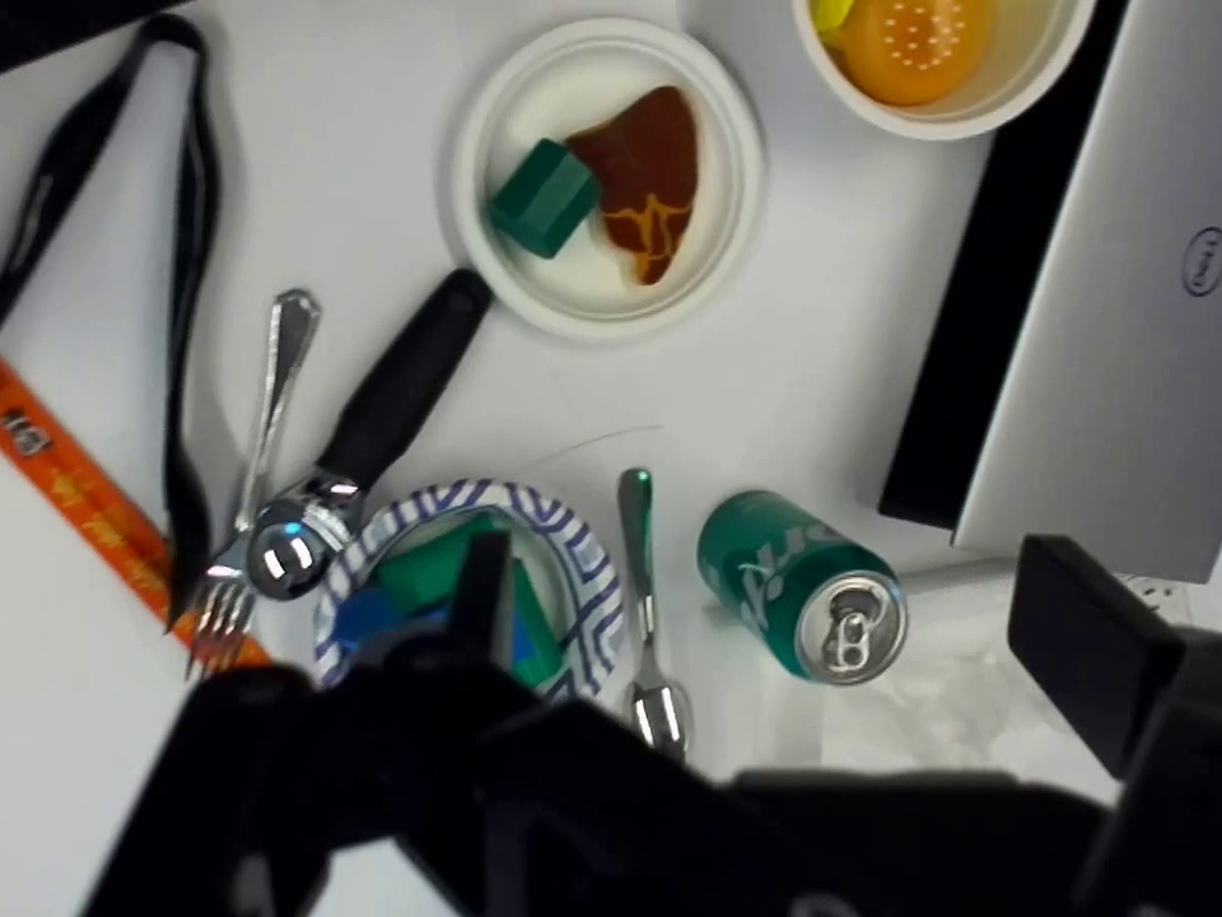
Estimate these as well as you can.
I'd like the distance from the camera to the green can. A rough figure will do.
Around 40 centimetres
How long is the green can at its longest point? A rough figure will do.
Around 12 centimetres
Would the green can make it through a 10 centimetres-wide passage? Return a boolean.
True
